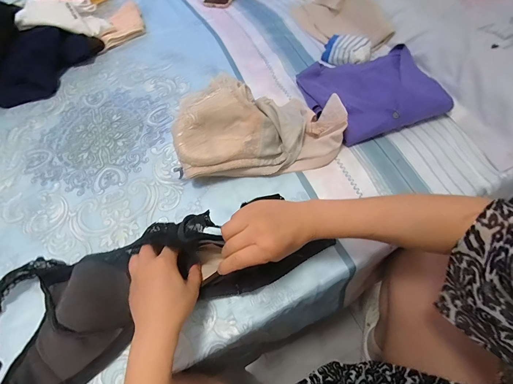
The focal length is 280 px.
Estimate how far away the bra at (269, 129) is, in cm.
49.0
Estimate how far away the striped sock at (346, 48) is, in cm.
64.2
